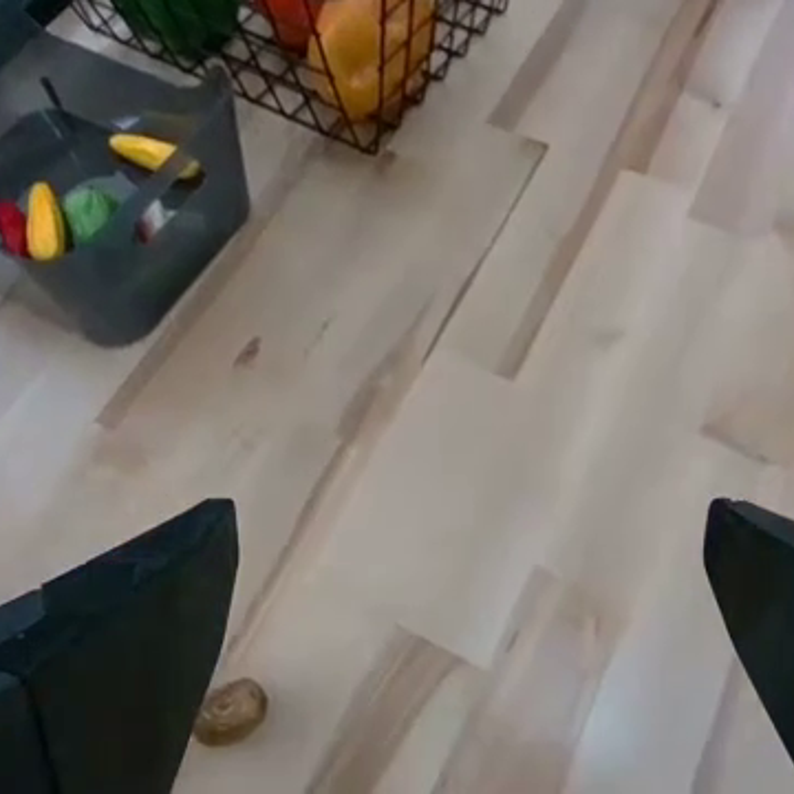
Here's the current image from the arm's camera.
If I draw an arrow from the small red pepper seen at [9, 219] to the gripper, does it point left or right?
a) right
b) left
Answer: a) right
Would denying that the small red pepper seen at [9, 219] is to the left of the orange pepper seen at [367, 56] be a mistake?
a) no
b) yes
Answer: b) yes
